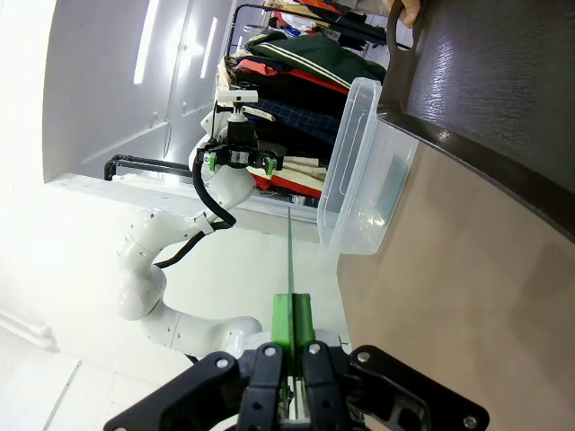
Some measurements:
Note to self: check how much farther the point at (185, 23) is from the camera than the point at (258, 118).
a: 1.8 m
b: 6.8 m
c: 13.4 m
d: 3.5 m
a
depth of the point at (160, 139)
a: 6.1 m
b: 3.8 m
b
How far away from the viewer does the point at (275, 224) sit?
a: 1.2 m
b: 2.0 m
b
